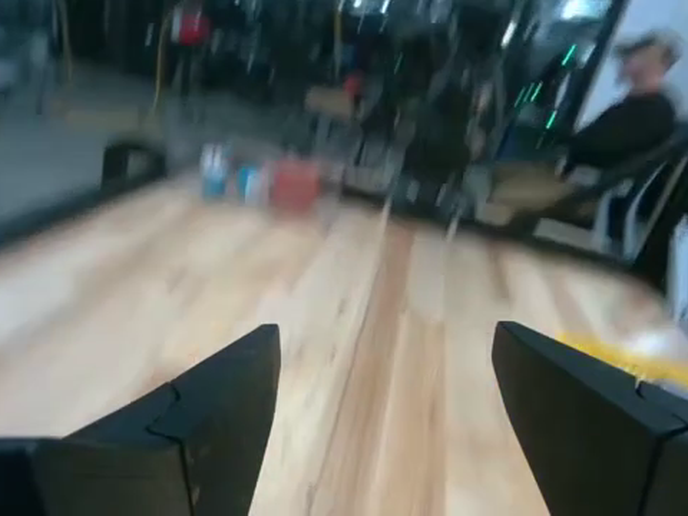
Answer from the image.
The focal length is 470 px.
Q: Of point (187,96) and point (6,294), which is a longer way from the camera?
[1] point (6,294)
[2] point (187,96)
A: [2] point (187,96)
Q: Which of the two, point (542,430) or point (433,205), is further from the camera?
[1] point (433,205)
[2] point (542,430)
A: [1] point (433,205)
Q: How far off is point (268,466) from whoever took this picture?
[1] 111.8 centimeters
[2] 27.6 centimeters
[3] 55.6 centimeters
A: [2] 27.6 centimeters
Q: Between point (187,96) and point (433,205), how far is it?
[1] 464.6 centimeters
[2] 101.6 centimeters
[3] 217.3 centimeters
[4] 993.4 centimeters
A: [1] 464.6 centimeters
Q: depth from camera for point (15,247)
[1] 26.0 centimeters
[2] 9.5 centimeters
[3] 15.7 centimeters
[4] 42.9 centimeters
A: [4] 42.9 centimeters
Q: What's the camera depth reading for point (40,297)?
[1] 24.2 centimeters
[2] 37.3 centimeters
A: [2] 37.3 centimeters
